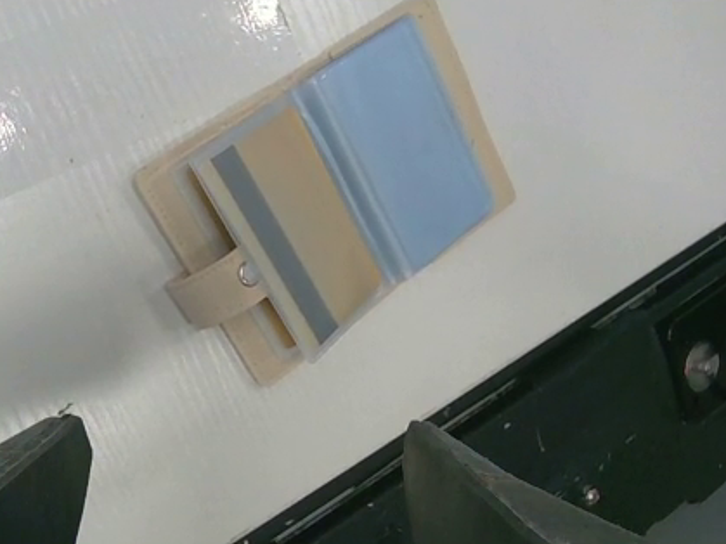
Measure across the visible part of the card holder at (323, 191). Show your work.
True span ≈ 10.0 cm
Edges: (266, 90), (390, 289)
Span in pixels = sqrt((390 - 266)^2 + (289 - 90)^2) = 234 px
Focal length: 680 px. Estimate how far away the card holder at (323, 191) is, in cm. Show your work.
Depth = focal length * true span / span in pixels = 680 * 10.0 / 234 = 29.1 cm
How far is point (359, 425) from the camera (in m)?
0.316
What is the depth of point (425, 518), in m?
0.126
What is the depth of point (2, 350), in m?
0.250
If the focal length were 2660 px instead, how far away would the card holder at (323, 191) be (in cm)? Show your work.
Depth = focal length * true span / span in pixels = 2660 * 10.0 / 234 = 113.7 cm
